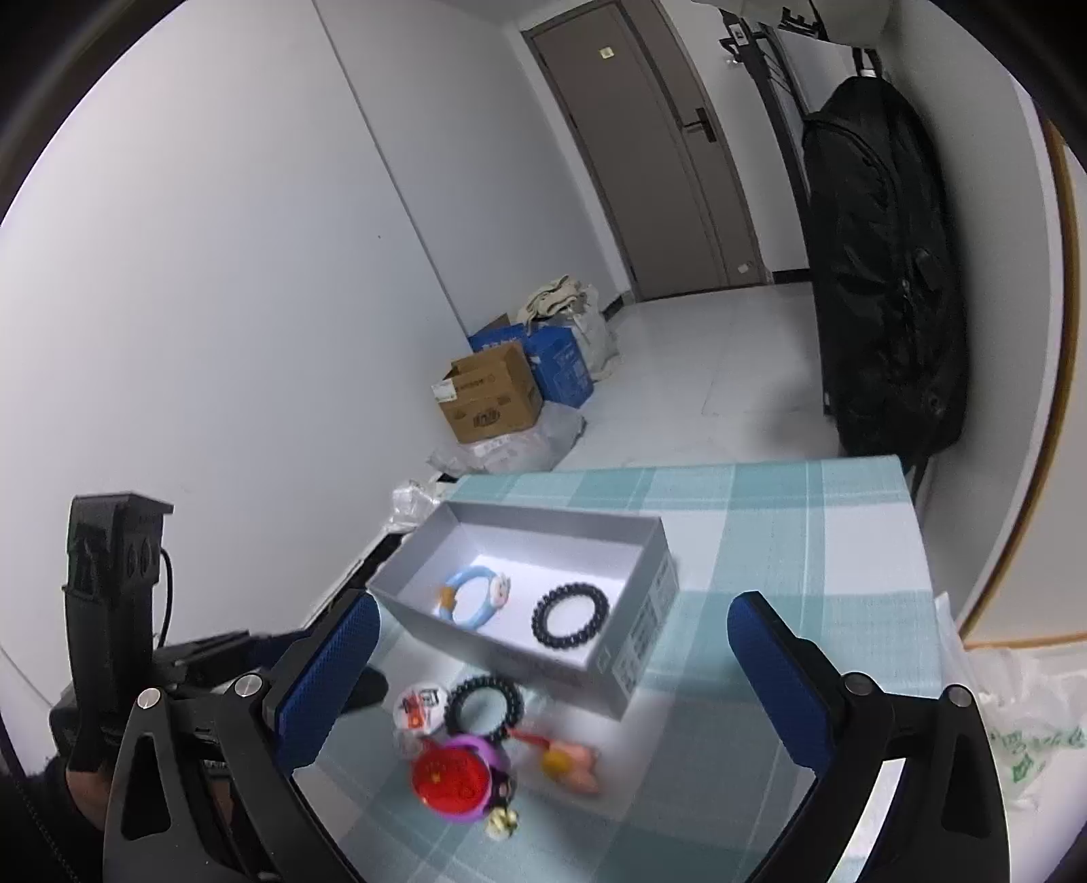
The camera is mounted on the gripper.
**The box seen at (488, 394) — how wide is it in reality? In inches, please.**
Around 11.6 inches.

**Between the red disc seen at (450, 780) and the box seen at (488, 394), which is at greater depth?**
The box.

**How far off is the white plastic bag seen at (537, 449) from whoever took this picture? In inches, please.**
Around 47.1 inches.

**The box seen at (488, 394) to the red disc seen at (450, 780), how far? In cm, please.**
Around 109.9 centimeters.

